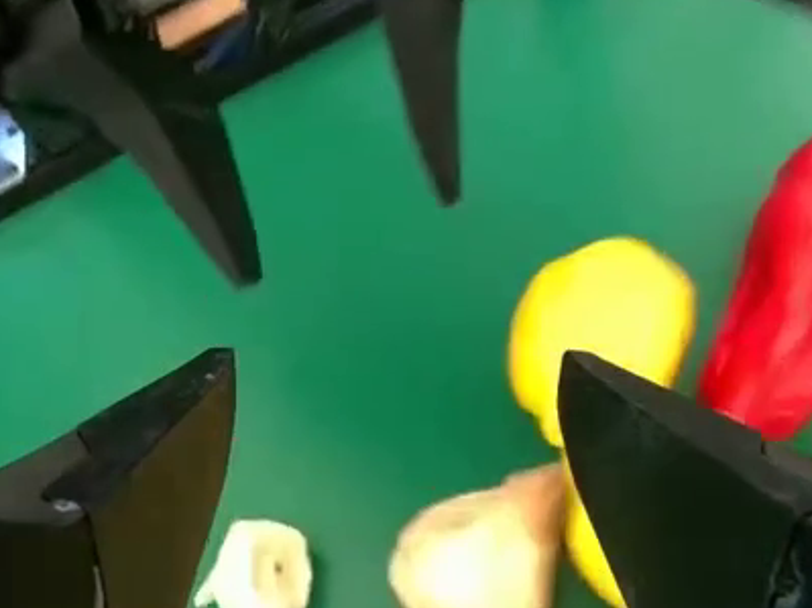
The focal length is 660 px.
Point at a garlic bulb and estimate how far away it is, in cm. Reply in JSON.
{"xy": [471, 570], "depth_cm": 16.3}
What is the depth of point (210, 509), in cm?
9.2
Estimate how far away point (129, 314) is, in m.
0.320
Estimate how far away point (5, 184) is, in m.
0.411
